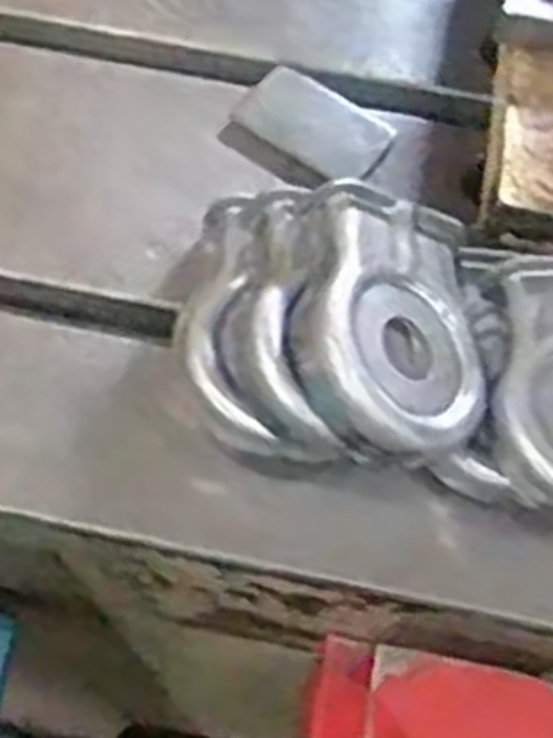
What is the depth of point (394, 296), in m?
0.53
